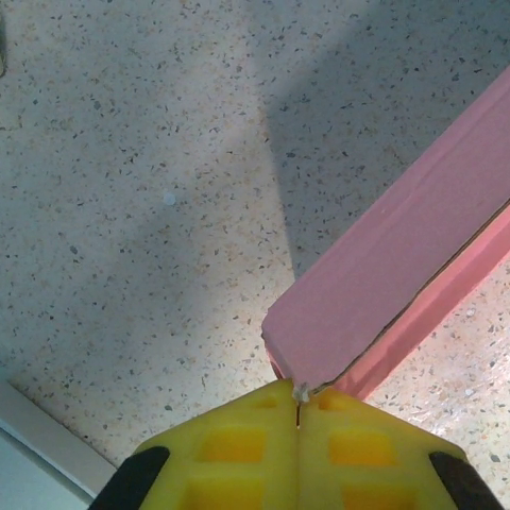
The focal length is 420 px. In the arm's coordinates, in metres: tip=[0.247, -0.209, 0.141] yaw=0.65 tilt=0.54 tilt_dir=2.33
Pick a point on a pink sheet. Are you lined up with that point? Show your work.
Pink sheet: at (322, 326)
Where the gripper would land: (315, 333)
Error right in the image ≈ 0.005 m
Error up in the image ≈ 0.019 m
Image right, in the arm's axes = (cos(yaw), sin(yaw)) = (cos(0.65), sin(0.65)) = (0.796, 0.605)
Image up, in the arm's axes = (-sin(yaw), cos(yaw)) = (-0.605, 0.796)
Move = error right · image right + error up · image up = 0.005 · (0.796, 0.605) + 0.019 · (-0.605, 0.796) = (-0.008, 0.018) m
Target = tip + move = (0.247, -0.209) + (-0.008, 0.018) = (0.239, -0.191) m
Length of the move = √((-0.008)² + 0.018²) = 0.01970 m
Lined up (within 0.02 m)? 0.01970 < 0.02, so yes
